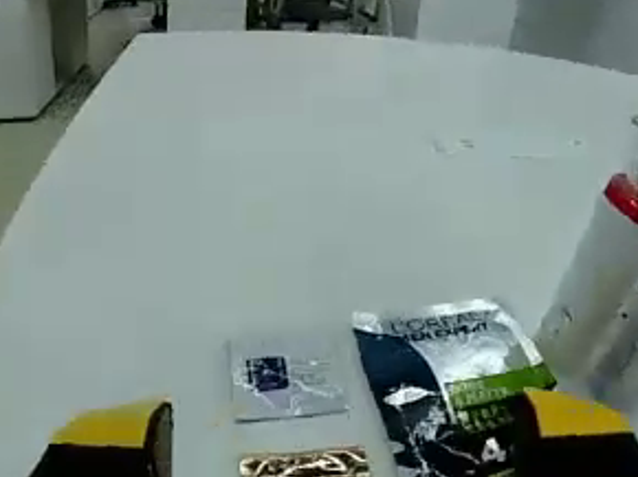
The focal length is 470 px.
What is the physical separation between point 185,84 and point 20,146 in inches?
72.13

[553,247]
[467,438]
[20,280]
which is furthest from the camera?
[553,247]

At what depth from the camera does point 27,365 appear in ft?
0.765

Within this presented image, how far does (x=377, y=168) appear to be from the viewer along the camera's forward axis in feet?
1.521

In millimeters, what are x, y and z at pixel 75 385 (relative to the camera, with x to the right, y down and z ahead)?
(-138, 87, 231)

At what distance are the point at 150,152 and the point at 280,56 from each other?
418 millimetres

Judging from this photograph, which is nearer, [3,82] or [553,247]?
[553,247]

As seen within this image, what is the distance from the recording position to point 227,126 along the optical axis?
1.700 ft

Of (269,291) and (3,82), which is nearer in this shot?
(269,291)

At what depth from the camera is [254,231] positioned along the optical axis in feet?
1.194

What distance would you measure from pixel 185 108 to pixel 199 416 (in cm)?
42.7

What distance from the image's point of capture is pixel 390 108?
60.7 cm

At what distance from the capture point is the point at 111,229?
13.64 inches

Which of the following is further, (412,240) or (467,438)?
(412,240)

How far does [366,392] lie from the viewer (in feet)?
0.829

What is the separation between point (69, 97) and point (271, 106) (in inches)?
95.89

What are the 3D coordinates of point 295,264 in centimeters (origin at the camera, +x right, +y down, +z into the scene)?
(-1.7, 1.9, 33.7)

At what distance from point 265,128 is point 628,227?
0.403 meters

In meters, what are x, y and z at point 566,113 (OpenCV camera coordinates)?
(0.419, -0.204, 0.686)

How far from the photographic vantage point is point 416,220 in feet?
1.289

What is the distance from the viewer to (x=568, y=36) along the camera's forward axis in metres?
2.589

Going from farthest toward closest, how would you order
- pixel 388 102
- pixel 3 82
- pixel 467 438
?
1. pixel 3 82
2. pixel 388 102
3. pixel 467 438

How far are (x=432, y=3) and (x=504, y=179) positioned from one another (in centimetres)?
228.8
